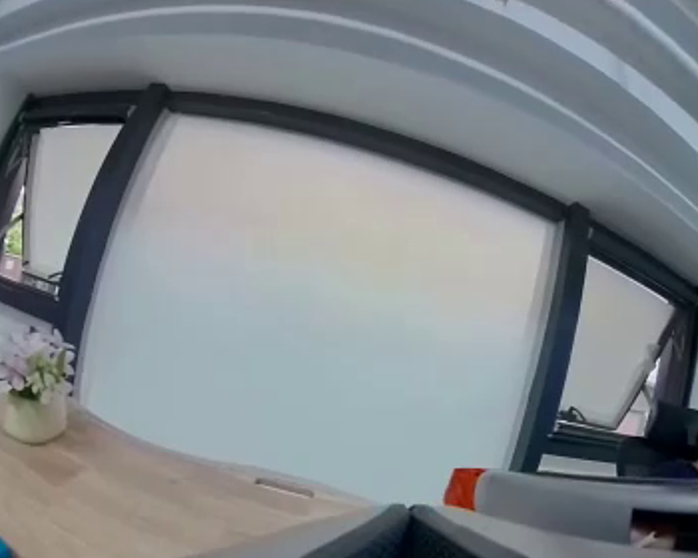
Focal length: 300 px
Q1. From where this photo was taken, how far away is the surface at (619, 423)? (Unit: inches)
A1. Estimated at 39.8 inches.

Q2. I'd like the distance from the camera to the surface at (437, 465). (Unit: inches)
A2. Its depth is about 32.5 inches.

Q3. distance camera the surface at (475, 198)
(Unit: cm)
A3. 103.3 centimeters or so.

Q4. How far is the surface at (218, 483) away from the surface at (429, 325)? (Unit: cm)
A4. 72.9 centimeters or so.

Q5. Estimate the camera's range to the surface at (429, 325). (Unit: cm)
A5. 93.0 centimeters or so.

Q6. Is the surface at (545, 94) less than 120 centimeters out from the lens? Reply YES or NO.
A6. YES

